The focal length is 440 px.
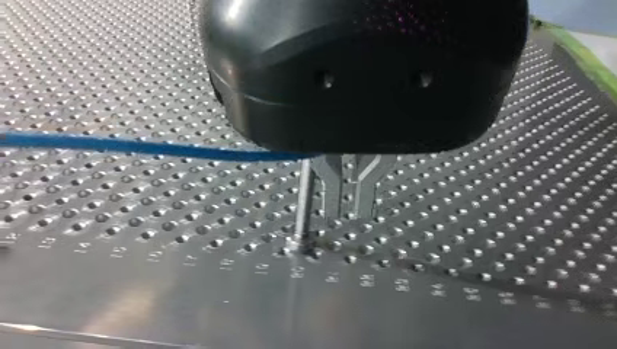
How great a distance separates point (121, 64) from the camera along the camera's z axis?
17.34 inches

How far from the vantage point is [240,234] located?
0.889ft

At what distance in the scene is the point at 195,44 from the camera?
19.91 inches

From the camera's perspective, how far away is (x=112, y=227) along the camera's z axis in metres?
0.262

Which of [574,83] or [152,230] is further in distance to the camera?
[574,83]

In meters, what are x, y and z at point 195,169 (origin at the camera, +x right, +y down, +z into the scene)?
(-0.085, -0.014, 0.319)

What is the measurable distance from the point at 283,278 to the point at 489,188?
186mm

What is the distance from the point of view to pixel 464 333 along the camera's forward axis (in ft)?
0.750

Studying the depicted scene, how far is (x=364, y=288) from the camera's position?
0.805 ft

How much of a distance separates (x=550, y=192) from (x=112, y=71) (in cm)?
40.3

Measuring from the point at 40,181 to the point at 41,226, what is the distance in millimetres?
44

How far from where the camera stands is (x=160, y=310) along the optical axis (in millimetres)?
220

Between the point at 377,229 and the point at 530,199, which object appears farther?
the point at 530,199

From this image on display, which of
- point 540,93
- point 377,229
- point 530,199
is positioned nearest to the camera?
point 377,229

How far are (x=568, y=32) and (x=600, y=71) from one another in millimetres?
186

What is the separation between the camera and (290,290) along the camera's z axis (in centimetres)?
23.9

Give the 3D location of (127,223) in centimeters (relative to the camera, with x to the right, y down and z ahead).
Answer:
(-11.2, 2.1, 26.6)
